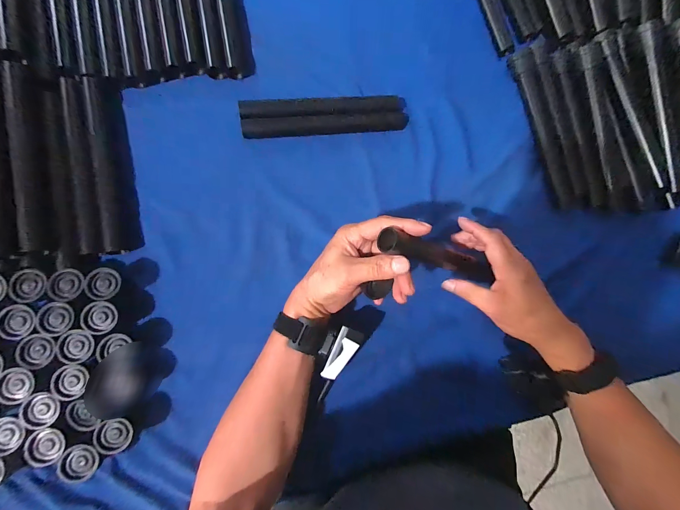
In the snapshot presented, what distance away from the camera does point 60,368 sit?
11.63 inches

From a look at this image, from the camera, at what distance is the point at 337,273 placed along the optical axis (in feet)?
0.937

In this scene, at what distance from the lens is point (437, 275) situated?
395 millimetres

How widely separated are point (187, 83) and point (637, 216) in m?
0.708

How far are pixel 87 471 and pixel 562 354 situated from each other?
1.650 ft

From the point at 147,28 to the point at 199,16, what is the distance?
0.070m

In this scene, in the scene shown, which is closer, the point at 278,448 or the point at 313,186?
the point at 278,448

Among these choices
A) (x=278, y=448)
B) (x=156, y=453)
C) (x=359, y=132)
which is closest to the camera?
(x=278, y=448)

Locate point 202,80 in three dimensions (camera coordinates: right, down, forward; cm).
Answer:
(-19.1, -24.2, 39.7)

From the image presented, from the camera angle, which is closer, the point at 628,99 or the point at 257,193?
the point at 257,193

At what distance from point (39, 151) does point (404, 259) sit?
0.435 meters

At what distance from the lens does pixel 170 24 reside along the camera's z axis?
0.389m

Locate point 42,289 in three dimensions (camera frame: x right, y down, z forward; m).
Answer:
(-0.319, 0.037, 0.306)

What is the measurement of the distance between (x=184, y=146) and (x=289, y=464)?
0.407 m

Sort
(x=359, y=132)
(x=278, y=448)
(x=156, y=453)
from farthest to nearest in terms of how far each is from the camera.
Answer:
(x=359, y=132) > (x=156, y=453) > (x=278, y=448)

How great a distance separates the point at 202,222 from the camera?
0.375 metres

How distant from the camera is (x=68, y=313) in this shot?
0.302 metres

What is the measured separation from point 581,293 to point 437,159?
0.997 ft

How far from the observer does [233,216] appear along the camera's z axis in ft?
1.250

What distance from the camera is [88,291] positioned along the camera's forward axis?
0.308 m

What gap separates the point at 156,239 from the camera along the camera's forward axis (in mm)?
361

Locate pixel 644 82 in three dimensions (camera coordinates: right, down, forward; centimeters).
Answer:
(45.6, -25.8, 42.8)

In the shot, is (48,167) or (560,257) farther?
(560,257)
